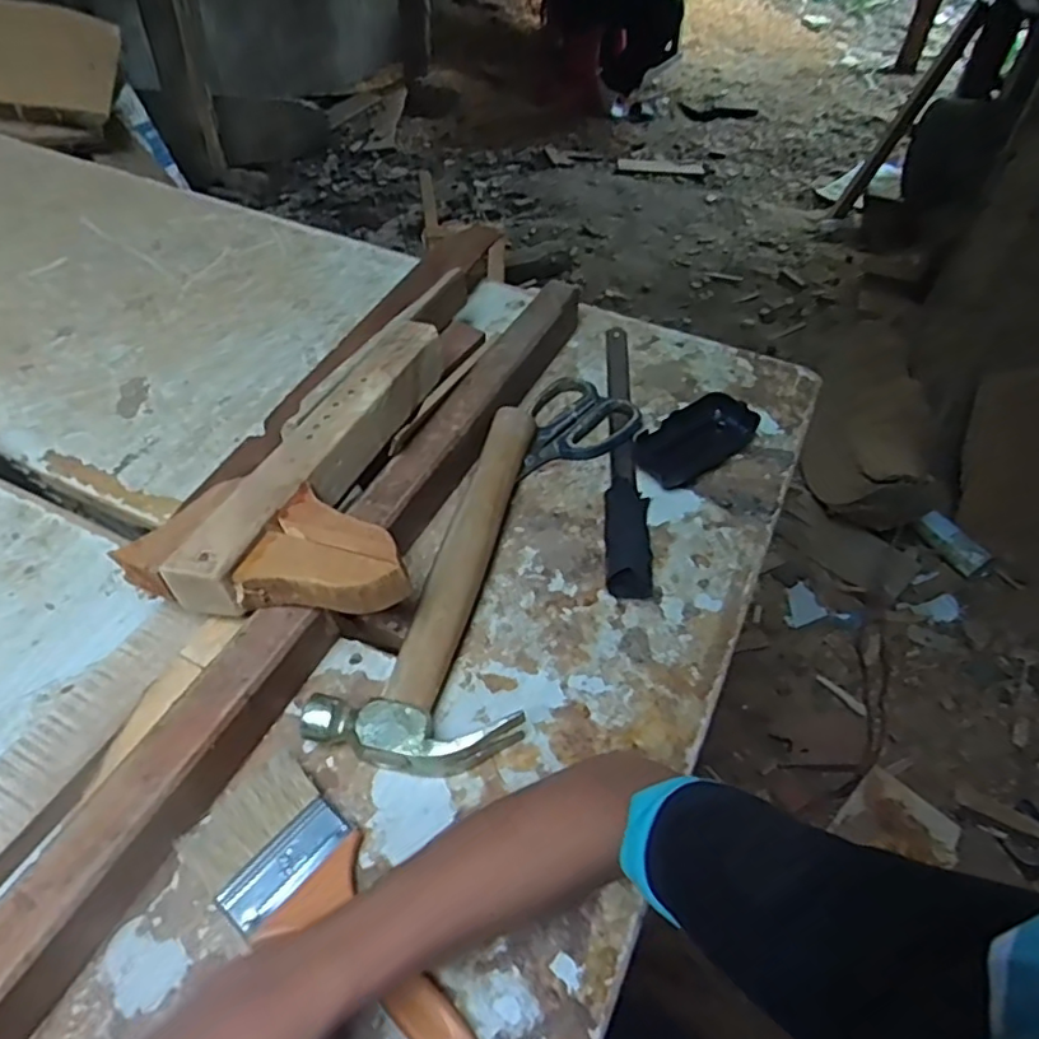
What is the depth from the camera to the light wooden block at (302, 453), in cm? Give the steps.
Edges: (438, 334), (183, 608)
Actual size across the line of sight ≈ 26.0 cm
Size in pixels = √((438 − 183)² + (608 − 334)²) = 374 px
Focal length ≈ 720 px
Distance = focal length × actual size / size in pixels = 720 × 26.0 / 374 = 50.1 cm
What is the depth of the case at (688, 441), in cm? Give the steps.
Edges: (644, 472), (746, 403)
Actual size across the line of sight ≈ 10.2 cm
Size in pixels = √((746 − 644)² + (472 − 403)²) = 123 px
Distance = focal length × actual size / size in pixels = 720 × 10.2 / 123 = 59.7 cm
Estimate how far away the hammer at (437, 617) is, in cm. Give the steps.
Edges: (532, 415), (316, 742)
Actual size across the line of sight ≈ 27.1 cm
Size in pixels = √((532 − 316)² + (742 − 415)²) = 392 px
Distance = focal length × actual size / size in pixels = 720 × 27.1 / 392 = 49.8 cm
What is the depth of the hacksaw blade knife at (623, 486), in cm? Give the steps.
Edges: (618, 327), (630, 601)
Actual size across the line of sight ≈ 22.9 cm
Size in pixels = √((630 − 618)² + (601 − 327)²) = 274 px
Distance = focal length × actual size / size in pixels = 720 × 22.9 / 274 = 60.2 cm
